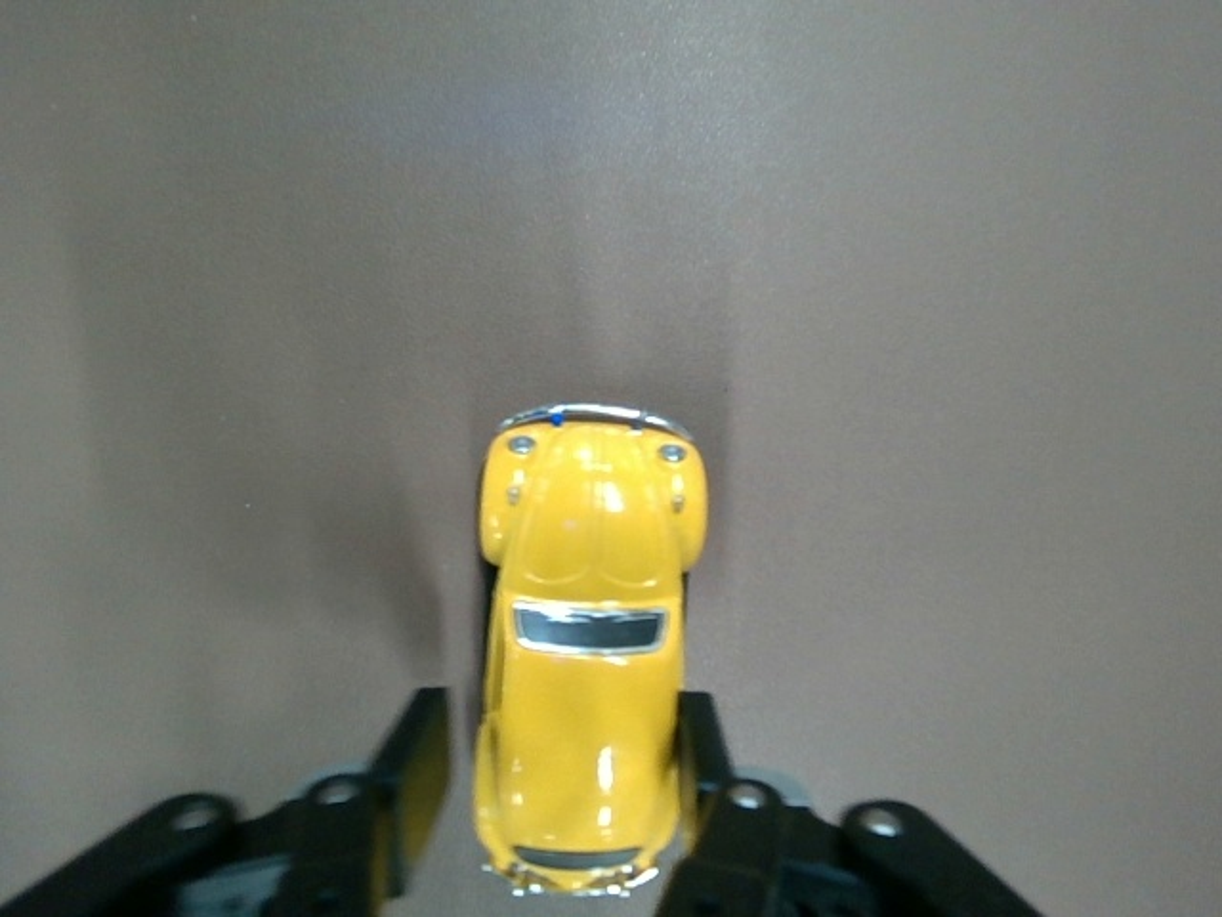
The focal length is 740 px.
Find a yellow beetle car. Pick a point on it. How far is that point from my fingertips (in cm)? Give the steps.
Where the fingertips would meet: pixel (567, 730), depth ~ 16.4 cm
Yellow beetle car: pixel (596, 491), depth ~ 14.6 cm
Forward = object depth - fingertip depth = 14.6 - 16.4 = -1.8 cm
Right of the fingertips ~ 0.7 cm
Down from the fingertips ~ -5.4 cm
Straight-line distance = sqrt(forward**2 + right**2 + down**2) = sqrt((-1.8)**2 + 0.7**2 + (-5.4)**2) = 5.7 cm
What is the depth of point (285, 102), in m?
0.153
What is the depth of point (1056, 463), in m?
0.177
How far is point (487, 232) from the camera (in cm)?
16.0
